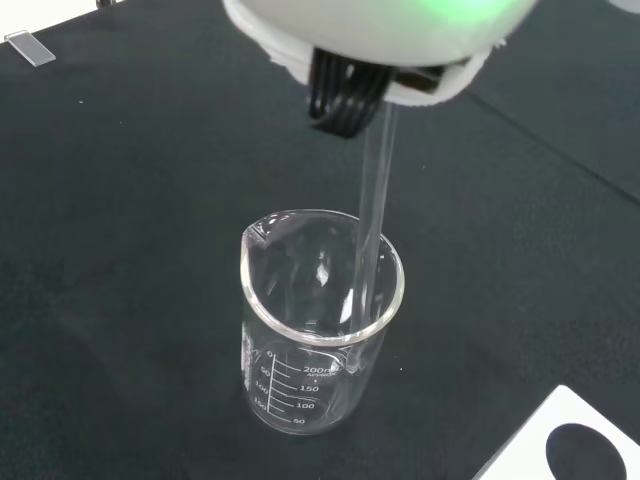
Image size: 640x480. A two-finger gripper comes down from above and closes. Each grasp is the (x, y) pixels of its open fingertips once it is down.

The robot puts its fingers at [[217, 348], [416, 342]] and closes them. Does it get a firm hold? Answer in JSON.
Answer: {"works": true}

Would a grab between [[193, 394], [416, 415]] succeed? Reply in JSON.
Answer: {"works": false, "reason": "slips"}

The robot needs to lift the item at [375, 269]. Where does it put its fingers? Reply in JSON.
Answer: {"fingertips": [[215, 288], [413, 325]]}

